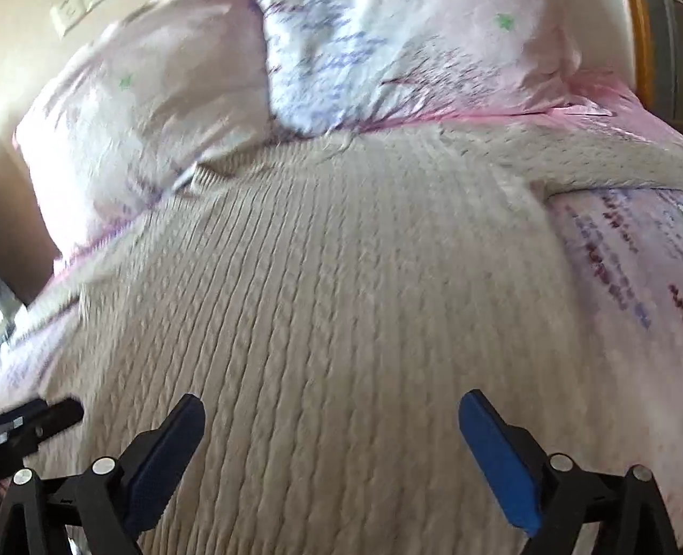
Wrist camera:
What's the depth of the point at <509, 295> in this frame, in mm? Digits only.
174
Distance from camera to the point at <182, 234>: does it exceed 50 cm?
no
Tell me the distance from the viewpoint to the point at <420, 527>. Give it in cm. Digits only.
10.7
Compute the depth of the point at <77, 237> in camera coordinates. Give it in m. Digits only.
0.451
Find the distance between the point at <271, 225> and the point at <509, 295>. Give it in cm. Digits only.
21.6
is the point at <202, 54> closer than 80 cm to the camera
yes
